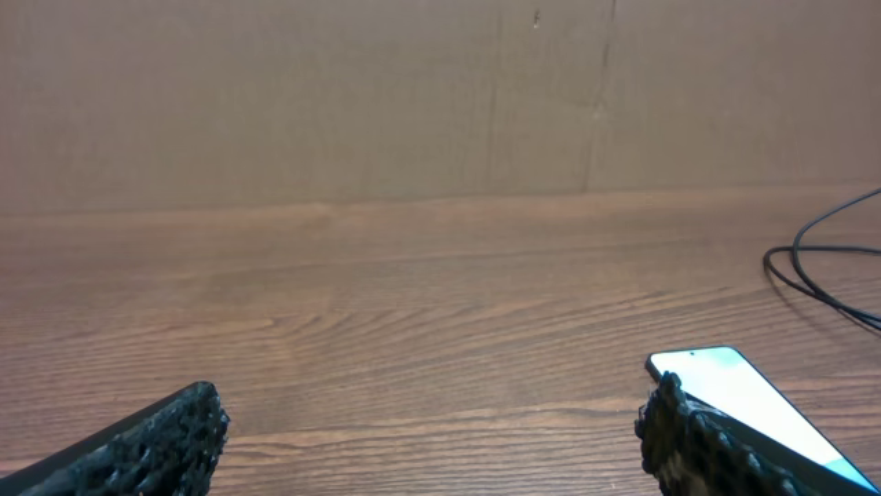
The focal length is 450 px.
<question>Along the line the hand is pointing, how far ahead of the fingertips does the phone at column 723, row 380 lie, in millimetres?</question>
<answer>I'd say 177 millimetres.</answer>
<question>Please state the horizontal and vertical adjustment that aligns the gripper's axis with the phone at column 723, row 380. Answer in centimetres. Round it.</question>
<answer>Go 21 centimetres right and 16 centimetres down.</answer>
